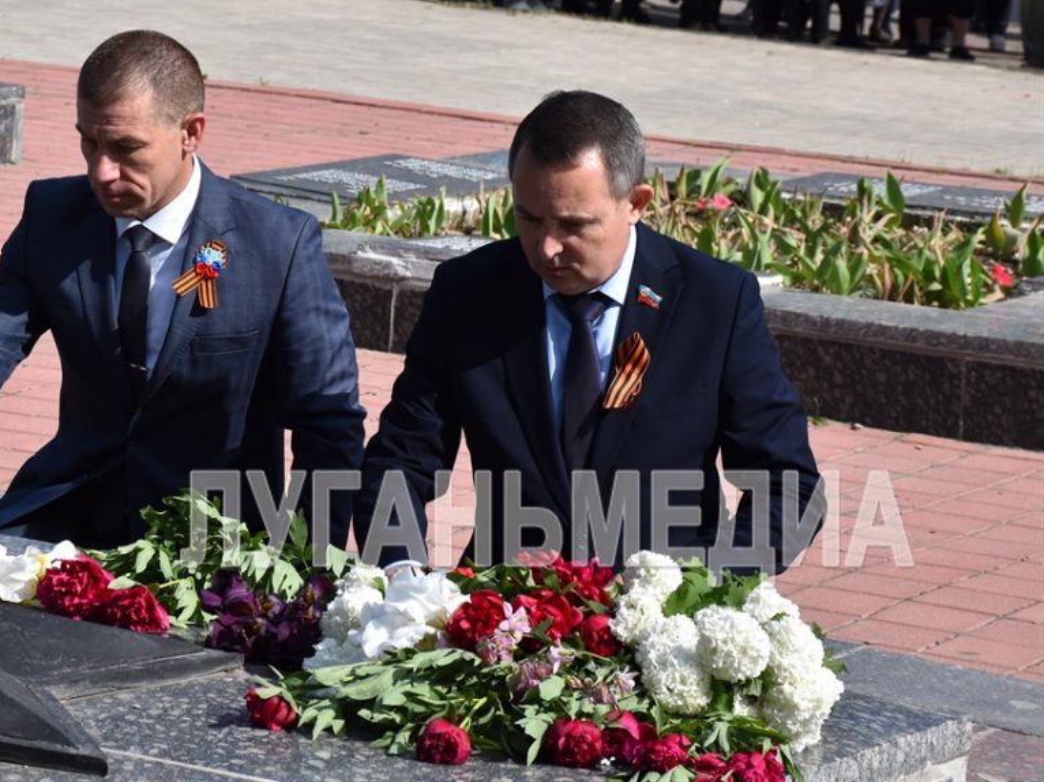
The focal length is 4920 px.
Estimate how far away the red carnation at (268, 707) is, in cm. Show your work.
Edges: (247, 713), (297, 713)
True size ≈ 7.0 cm
Size in the image = 297 - 247 = 50 px
Distance from the camera = focal length · true size / size in the image = 4920 · 7.0 / 50 = 688.8 cm
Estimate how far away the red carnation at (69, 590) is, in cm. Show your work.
Edges: (35, 588), (111, 587)
True size ≈ 11.7 cm
Size in the image = √((111 - 35)² + (588 - 587)²) = 76 px
Distance from the camera = focal length · true size / size in the image = 4920 · 11.7 / 76 = 757.4 cm
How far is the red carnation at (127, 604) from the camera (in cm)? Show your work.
Edges: (94, 605), (170, 623)
True size ≈ 11.9 cm
Size in the image = √((170 - 94)² + (623 - 605)²) = 78 px
Distance from the camera = focal length · true size / size in the image = 4920 · 11.9 / 78 = 750.6 cm
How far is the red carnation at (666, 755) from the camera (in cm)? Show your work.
Edges: (636, 759), (687, 759)
True size ≈ 6.6 cm
Size in the image = 687 - 636 = 51 px
Distance from the camera = focal length · true size / size in the image = 4920 · 6.6 / 51 = 636.7 cm
